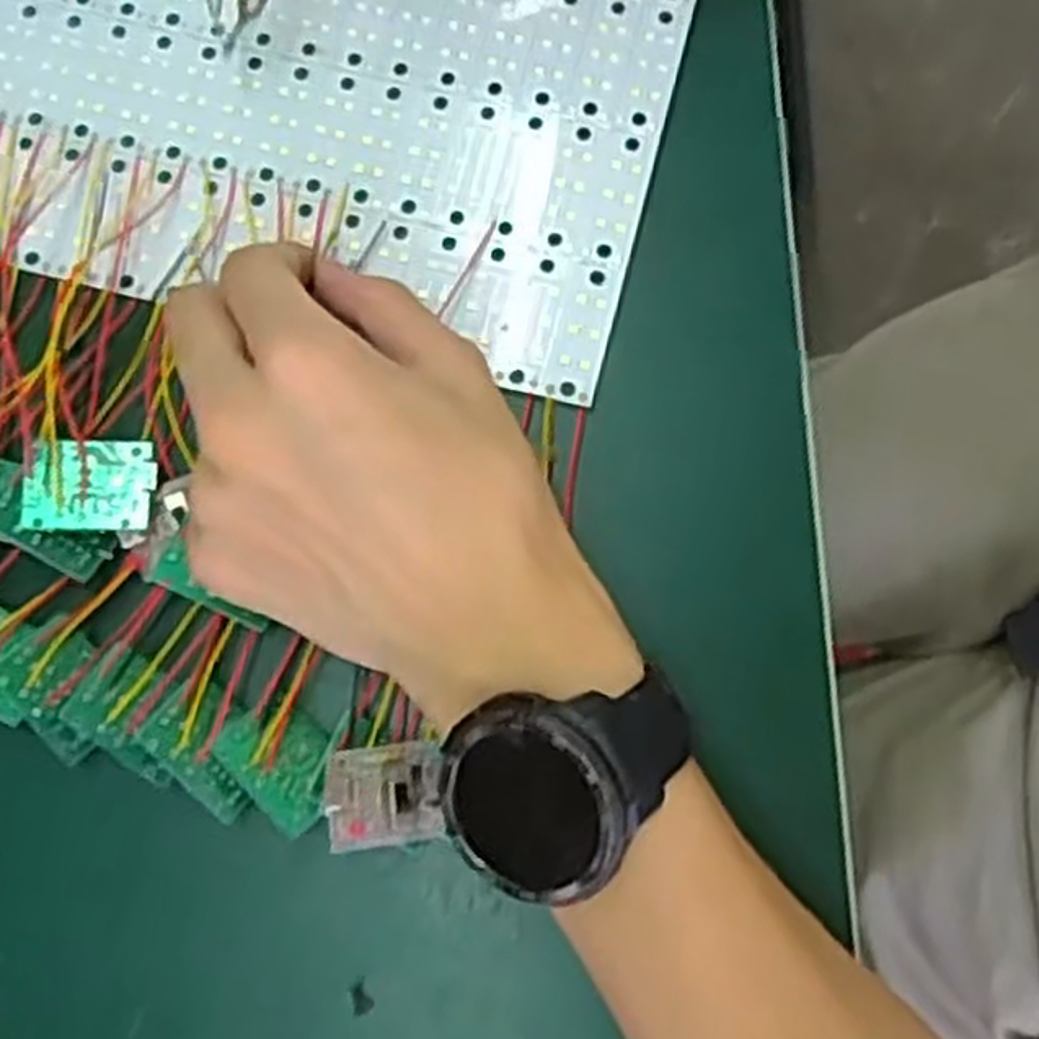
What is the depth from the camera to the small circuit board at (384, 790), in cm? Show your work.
Opposite edges: (321, 797), (441, 797)
Actual span across the view ≈ 3.2 cm
Span in pixels = 441 - 321 = 120 px
Focal length ≈ 1180 px
Distance from the camera = focal length * actual span / span in pixels = 1180 * 3.2 / 120 = 31.5 cm
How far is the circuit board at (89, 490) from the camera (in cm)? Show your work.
Opposite edges: (20, 489), (156, 489)
Actual span across the view ≈ 3.9 cm
Span in pixels = 156 - 20 = 136 px
Distance from the camera = focal length * actual span / span in pixels = 1180 * 3.9 / 136 = 33.8 cm
